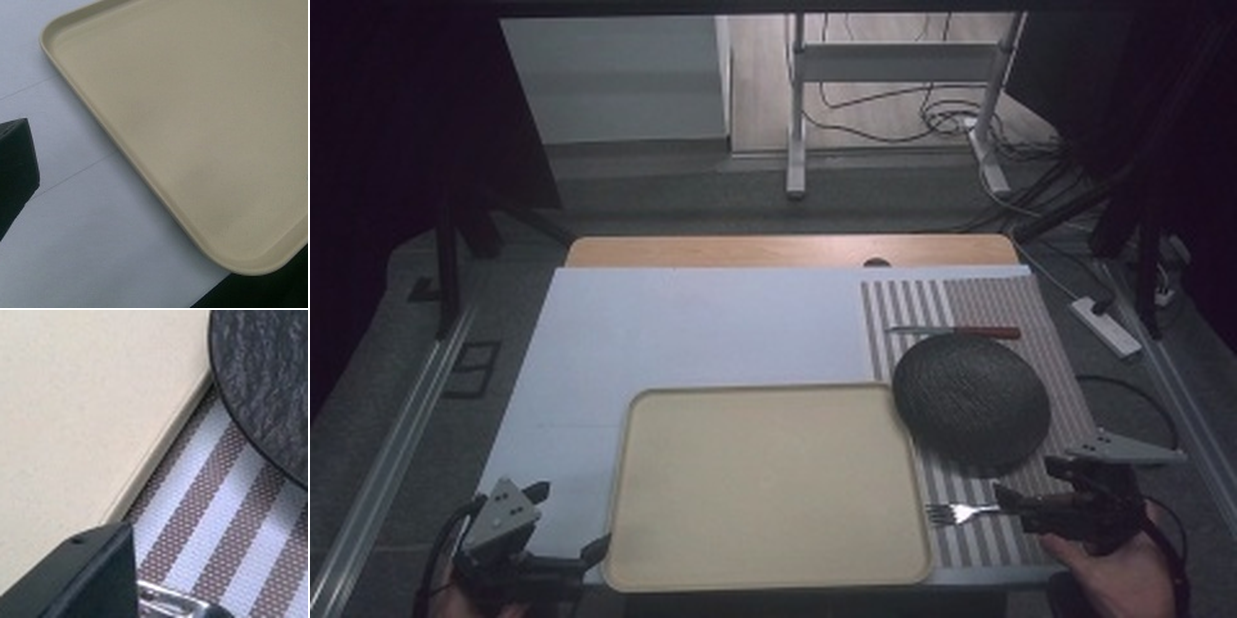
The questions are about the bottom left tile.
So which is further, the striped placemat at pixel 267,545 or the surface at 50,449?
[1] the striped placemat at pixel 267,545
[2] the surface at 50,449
2
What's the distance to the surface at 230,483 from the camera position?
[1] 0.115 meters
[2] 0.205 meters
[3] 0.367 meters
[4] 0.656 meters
2
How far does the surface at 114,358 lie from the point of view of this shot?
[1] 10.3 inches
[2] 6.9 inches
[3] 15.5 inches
1
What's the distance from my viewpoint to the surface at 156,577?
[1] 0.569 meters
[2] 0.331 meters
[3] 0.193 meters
3
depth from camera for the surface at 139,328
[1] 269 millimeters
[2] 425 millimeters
1
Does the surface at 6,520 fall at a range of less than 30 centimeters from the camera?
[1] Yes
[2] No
1
